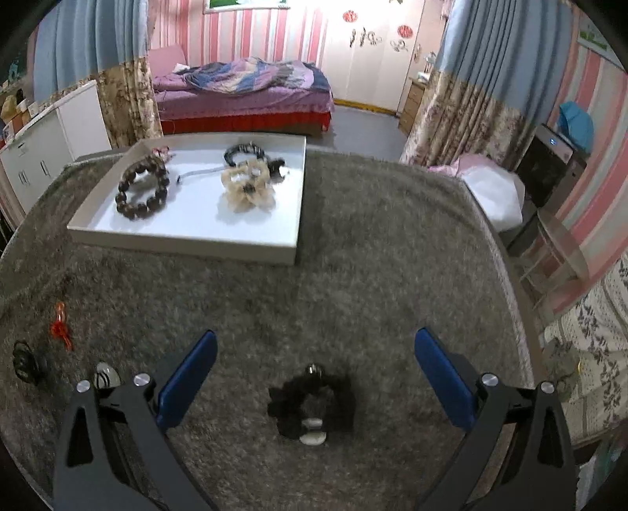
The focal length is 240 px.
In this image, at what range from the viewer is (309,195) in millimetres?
335

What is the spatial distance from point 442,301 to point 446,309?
0.039ft

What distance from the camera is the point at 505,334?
0.766 ft

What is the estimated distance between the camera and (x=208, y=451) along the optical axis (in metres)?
0.14

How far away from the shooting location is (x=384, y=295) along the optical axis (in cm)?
25.1

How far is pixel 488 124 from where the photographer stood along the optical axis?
1.15 m

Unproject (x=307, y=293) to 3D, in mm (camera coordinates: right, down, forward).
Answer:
(-8, 35, 241)

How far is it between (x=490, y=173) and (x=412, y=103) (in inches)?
74.03

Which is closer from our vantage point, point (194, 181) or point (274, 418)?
point (274, 418)

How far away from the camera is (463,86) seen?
0.99 metres

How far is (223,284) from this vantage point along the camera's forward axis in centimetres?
23.3

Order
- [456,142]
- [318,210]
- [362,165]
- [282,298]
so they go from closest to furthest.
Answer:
[282,298]
[318,210]
[362,165]
[456,142]

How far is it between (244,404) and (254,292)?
109 mm

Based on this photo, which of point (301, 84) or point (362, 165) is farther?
point (301, 84)

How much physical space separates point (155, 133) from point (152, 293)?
5.266 feet

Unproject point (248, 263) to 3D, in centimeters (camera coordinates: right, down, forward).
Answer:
(-7.1, 0.6, 25.2)

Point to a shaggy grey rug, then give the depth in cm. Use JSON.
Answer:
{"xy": [392, 244], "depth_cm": 29.9}

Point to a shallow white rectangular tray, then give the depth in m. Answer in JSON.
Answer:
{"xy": [188, 241], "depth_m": 0.224}

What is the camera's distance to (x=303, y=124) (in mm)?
1954
